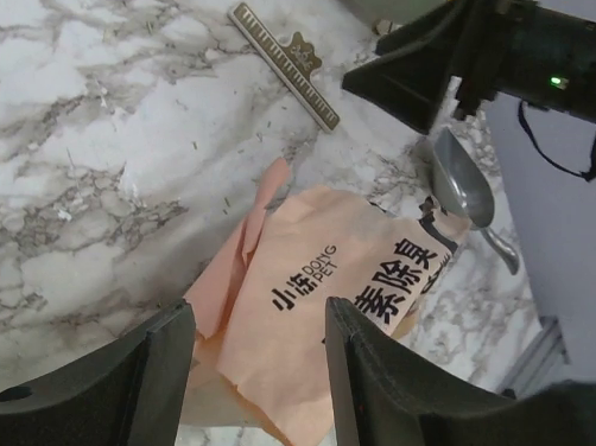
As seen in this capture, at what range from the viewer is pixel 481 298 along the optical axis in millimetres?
656

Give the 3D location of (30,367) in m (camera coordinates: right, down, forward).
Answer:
(-0.164, 0.088, 0.272)

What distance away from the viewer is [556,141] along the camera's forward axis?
715mm

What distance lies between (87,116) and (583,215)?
71.0cm

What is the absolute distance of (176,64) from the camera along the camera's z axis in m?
0.38

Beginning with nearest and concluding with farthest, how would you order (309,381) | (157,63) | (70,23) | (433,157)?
(309,381) < (70,23) < (157,63) < (433,157)

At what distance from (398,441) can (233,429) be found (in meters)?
0.34

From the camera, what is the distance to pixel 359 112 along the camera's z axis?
52.6 cm

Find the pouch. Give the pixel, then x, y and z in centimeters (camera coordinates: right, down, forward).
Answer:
(283, 344), at (-0.7, 5.4, 20.5)

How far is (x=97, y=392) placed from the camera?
7.3cm

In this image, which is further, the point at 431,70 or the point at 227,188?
the point at 227,188

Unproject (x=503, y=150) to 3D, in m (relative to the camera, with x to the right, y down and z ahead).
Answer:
(0.332, -0.117, 0.768)

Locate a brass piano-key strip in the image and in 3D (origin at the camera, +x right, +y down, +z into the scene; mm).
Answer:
(279,51), at (-17, -158, 439)

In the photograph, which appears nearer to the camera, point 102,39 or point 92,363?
point 92,363

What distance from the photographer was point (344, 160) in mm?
497

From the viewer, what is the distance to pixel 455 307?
1.983 ft

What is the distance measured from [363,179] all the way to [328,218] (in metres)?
0.23

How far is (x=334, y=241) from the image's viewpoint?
0.28 m

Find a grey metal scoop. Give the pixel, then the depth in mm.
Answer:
(464, 190), 624 mm

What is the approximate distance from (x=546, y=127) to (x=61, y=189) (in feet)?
2.25
